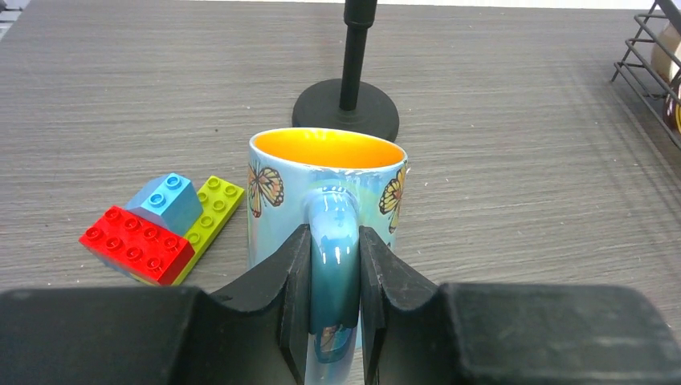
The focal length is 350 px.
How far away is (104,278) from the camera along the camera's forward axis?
248mm

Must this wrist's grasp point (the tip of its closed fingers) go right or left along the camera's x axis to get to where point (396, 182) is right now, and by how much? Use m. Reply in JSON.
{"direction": "right", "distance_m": 0.030}

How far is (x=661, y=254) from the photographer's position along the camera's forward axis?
29.9cm

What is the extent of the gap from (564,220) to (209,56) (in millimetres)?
416

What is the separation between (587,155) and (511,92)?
0.364ft

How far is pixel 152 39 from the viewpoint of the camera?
1.372ft

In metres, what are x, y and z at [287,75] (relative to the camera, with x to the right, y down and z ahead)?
(-0.062, -0.136, 0.400)

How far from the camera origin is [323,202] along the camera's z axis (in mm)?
140

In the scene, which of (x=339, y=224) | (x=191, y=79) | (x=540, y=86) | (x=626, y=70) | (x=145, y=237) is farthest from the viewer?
(x=626, y=70)

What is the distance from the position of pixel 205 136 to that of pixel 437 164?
227 millimetres

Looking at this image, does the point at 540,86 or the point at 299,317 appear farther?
the point at 540,86

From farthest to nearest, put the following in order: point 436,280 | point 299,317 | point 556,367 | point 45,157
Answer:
1. point 45,157
2. point 436,280
3. point 299,317
4. point 556,367

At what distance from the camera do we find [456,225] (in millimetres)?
300

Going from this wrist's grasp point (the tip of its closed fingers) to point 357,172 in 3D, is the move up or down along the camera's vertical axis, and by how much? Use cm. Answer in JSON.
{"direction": "up", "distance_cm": 2.7}

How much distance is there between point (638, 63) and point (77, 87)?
69.5 cm

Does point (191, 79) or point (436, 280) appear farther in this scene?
point (191, 79)

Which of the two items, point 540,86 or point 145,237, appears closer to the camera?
point 145,237

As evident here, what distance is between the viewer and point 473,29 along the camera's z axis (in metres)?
0.495

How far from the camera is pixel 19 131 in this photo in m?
0.319

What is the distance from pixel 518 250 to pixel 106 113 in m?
0.406

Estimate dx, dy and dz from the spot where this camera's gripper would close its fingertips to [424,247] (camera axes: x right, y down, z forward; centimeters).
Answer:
(7.2, 2.6, 13.5)

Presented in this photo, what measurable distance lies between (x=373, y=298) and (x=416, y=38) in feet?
1.518

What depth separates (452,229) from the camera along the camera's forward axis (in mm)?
297

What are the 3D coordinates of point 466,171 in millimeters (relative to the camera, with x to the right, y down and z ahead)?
(123, -22, 338)

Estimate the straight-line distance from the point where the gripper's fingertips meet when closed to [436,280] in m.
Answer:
0.150

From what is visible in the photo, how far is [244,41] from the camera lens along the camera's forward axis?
1.417ft

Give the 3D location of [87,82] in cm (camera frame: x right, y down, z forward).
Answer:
(-27.0, -11.8, 36.5)
